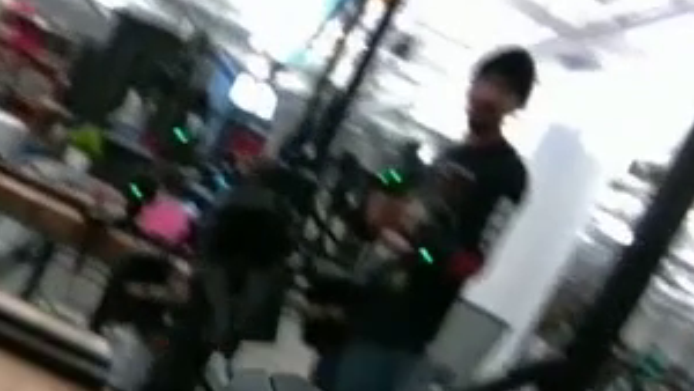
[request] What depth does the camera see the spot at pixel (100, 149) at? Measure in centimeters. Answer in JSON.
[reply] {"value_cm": 258.2}
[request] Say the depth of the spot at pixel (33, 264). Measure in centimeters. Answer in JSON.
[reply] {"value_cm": 220.9}
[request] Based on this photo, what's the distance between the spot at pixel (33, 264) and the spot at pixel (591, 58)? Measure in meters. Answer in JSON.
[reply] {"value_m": 3.331}
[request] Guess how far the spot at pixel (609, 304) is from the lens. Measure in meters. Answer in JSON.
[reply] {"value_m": 0.784}
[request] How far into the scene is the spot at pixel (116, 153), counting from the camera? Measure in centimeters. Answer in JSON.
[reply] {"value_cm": 257.4}
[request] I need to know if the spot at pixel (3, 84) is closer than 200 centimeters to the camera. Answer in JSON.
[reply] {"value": false}
